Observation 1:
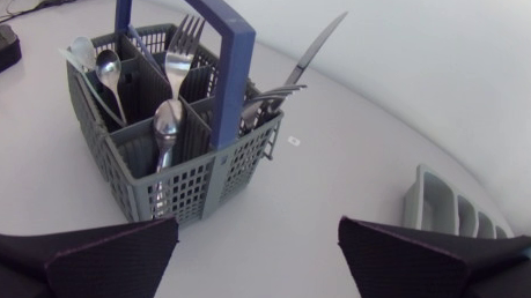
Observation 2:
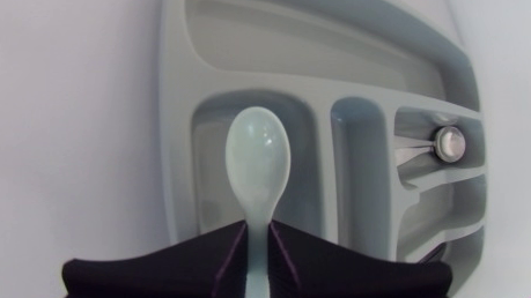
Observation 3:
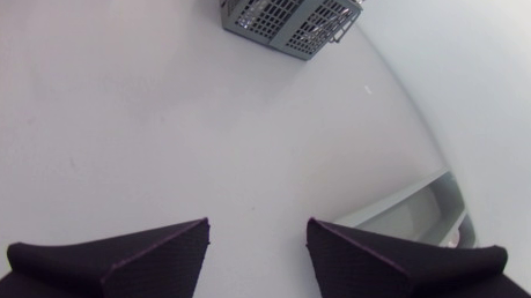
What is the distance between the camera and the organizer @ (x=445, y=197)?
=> 38.7 cm
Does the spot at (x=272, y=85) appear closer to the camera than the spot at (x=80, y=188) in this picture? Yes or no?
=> no
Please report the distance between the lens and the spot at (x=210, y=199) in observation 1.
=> 24.0 cm
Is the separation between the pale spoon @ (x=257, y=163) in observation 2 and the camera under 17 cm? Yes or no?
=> yes
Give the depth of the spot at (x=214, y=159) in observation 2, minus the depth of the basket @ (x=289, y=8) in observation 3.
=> -15.6 cm
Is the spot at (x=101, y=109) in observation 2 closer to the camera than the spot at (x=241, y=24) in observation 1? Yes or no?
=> yes
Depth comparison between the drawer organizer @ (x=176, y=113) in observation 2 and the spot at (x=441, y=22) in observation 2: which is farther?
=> the spot at (x=441, y=22) in observation 2
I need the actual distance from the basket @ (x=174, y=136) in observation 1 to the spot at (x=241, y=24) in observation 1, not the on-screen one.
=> 11.2 cm
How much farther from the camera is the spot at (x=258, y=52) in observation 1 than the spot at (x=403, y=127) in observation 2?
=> 35.8 cm
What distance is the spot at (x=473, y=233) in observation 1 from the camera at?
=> 31.7 cm
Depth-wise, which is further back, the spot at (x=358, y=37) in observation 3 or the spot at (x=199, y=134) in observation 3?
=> the spot at (x=358, y=37) in observation 3
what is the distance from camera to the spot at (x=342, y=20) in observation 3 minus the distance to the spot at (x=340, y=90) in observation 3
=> -8.4 cm
